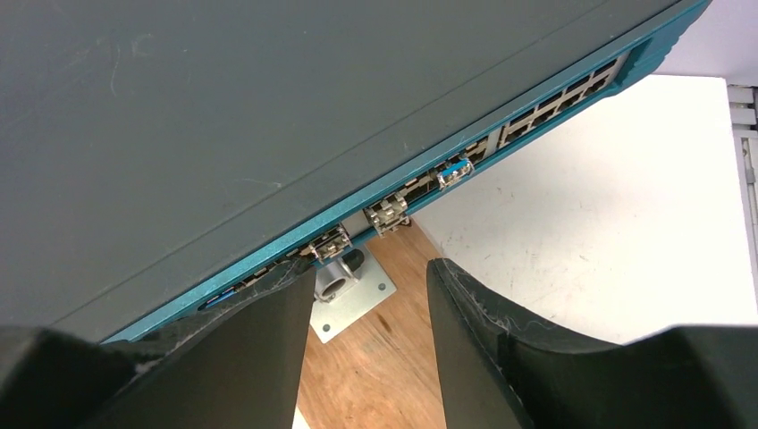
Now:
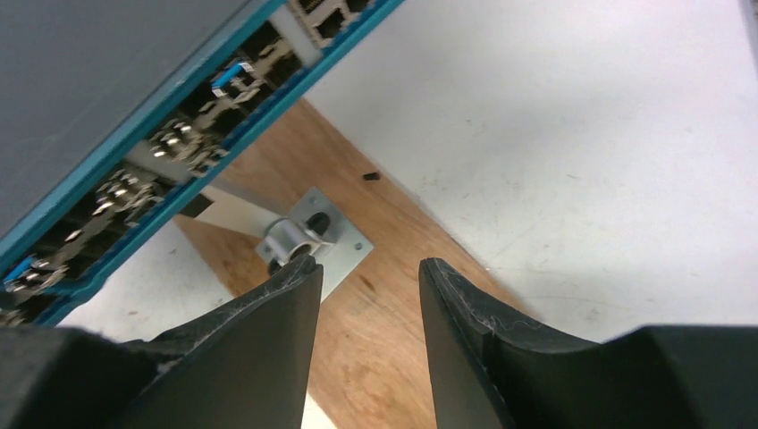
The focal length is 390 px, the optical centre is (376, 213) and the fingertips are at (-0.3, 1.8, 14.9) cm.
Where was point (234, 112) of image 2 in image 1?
[424, 187]
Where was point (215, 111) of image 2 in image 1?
[415, 186]
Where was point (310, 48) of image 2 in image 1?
[494, 147]
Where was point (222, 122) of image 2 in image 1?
[412, 195]
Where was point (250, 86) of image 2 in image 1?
[460, 176]
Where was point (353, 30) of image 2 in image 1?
[525, 138]
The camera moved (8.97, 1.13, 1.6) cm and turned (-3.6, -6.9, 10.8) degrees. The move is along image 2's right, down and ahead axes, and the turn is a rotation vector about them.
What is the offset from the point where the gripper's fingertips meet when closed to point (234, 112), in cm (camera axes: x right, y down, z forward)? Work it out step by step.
In image 1: (424, 187)
Lens distortion: small
Corrected for the turn = (424, 187) rotated by (3.6, 6.9, -10.8) degrees = (465, 148)
Shift in x = 465 - 234 = 231 px
Pixels from centre = 465 - 376 = 89 px
Depth = (focal length * move right - pixels from centre * move ahead) / shift = (390 * 8.97 - 89 * 1.6) / 231 = (3498.3 - 142.4) / 231 = 3355.9 / 231 = 14.5 cm
Right of the camera = (x - centre x) * depth / focal length = (234 - 376) * 14.5 / 390 = -5.3 cm
Down from the camera = (y - centre y) * depth / focal length = (112 - 213) * 14.5 / 390 = -3.8 cm
Offset = (right, down, depth) - fingertips = (-5.3, -3.8, 14.5) - (-0.3, 1.8, 14.9) = (-5.0, -5.6, -0.4) cm
Between the fingers? no
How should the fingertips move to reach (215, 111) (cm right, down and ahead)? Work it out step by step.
In image 1: (415, 186)
Lens distortion: small
Corrected for the turn = (415, 186) rotated by (3.6, 6.9, -10.8) degrees = (455, 149)
Shift in x = 455 - 215 = 240 px
Pixels from centre = 455 - 376 = 79 px
Depth = (focal length * move right - pixels from centre * move ahead) / shift = (390 * 8.97 - 79 * 1.6) / 240 = (3498.3 - 126.4) / 240 = 3371.9 / 240 = 14.0 cm
Right of the camera = (x - centre x) * depth / focal length = (215 - 376) * 14.0 / 390 = -5.8 cm
Down from the camera = (y - centre y) * depth / focal length = (111 - 213) * 14.0 / 390 = -3.7 cm
Offset = (right, down, depth) - fingertips = (-5.8, -3.7, 14.0) - (-0.3, 1.8, 14.9) = (-5.5, -5.5, -0.9) cm
Between the fingers? no
